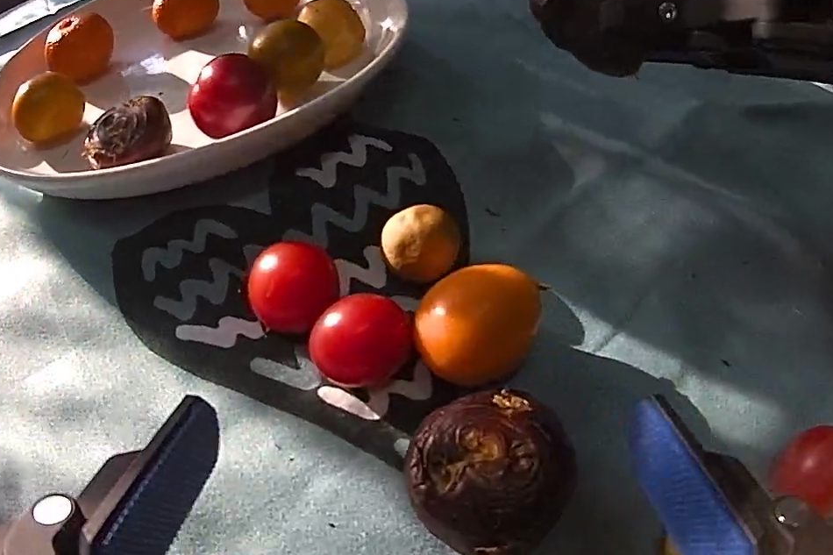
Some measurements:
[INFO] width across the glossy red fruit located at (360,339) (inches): 1.2
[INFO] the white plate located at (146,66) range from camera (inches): 11.4
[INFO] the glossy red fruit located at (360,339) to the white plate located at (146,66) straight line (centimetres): 24.9
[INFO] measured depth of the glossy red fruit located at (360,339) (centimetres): 15.3
